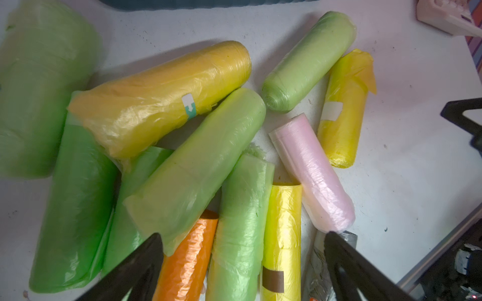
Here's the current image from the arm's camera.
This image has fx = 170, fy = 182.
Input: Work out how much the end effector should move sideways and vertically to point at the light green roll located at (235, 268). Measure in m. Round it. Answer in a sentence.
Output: In its own frame, the gripper should go toward the light green roll located at (235, 268) by 0.01 m to the left and 0.07 m down.
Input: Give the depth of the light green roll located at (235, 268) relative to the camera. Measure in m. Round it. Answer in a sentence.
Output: The range from the camera to the light green roll located at (235, 268) is 0.15 m.
